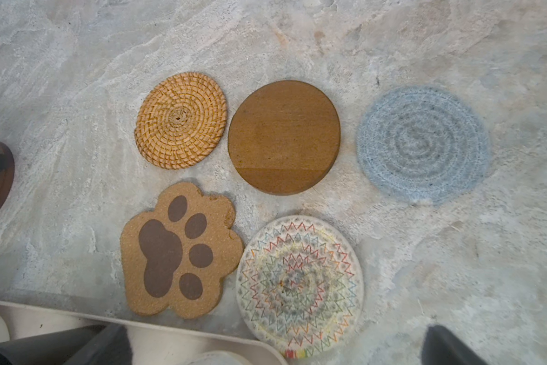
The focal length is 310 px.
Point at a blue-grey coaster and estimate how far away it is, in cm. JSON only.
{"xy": [423, 145], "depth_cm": 27.1}
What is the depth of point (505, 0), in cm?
30.0
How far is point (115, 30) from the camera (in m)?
0.41
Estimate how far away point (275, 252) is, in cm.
27.5
